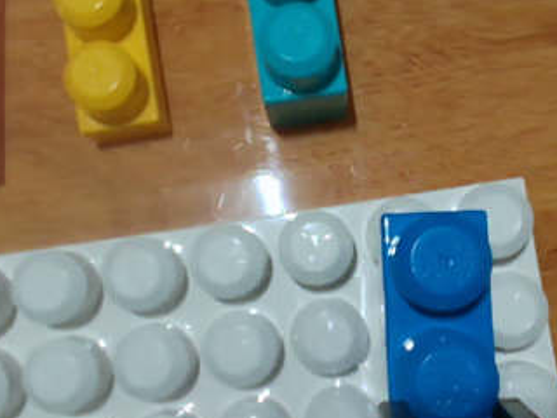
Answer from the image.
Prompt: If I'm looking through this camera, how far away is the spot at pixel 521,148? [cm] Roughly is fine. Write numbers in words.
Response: thirty-one centimetres

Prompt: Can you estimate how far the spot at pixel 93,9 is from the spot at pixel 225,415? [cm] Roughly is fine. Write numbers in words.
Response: fifteen centimetres

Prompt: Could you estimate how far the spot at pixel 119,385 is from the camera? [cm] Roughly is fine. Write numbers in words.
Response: twenty-nine centimetres

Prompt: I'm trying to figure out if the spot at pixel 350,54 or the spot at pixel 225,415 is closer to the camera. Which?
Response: the spot at pixel 225,415

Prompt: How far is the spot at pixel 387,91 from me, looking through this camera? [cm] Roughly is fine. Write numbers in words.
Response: thirty-two centimetres

